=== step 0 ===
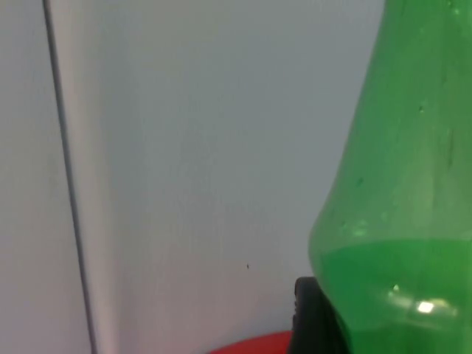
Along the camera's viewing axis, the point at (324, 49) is 11 in out.
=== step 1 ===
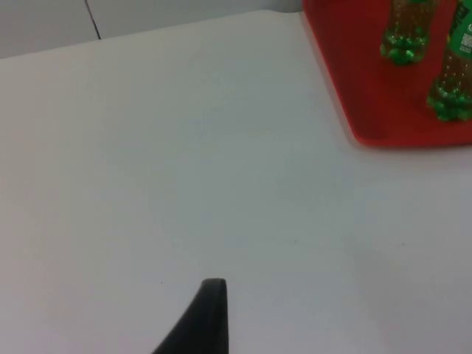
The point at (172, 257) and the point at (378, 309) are 8 in apart.
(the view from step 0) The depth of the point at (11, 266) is 8 in.
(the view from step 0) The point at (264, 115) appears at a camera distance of 10 in.
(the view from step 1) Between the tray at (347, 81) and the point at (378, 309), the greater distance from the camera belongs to the tray at (347, 81).
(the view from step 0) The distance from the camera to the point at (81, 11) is 7 in.
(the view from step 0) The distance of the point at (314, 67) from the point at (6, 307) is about 8 in.
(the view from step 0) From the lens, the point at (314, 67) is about 11 in away.
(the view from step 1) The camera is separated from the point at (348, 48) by 26 in.
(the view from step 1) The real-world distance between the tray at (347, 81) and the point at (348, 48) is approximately 3 in.
